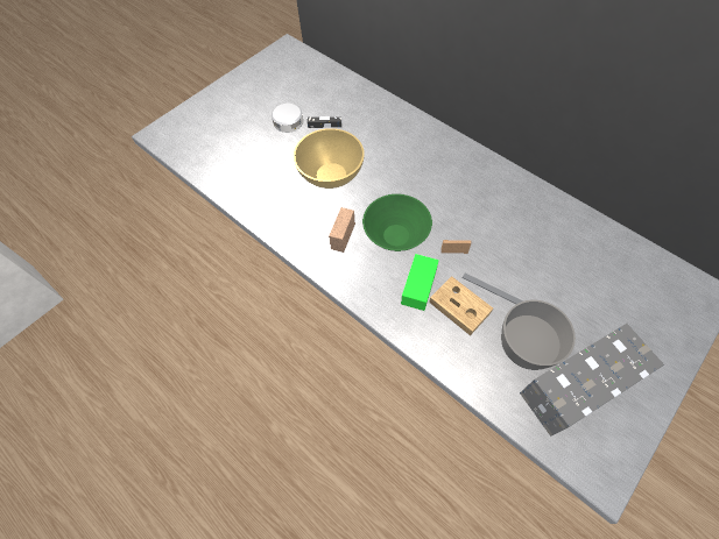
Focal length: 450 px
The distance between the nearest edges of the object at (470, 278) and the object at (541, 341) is 0.012 metres.
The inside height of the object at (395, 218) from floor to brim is 0.057 metres.
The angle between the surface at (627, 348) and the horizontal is 0 degrees.
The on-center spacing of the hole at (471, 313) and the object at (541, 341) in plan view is 0.136 metres.
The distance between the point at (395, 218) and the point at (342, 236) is 0.156 metres.
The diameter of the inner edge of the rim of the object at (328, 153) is 0.166 metres.
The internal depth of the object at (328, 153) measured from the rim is 0.074 metres.
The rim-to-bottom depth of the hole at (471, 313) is 0.020 metres.
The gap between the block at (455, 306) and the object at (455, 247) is 0.076 metres.
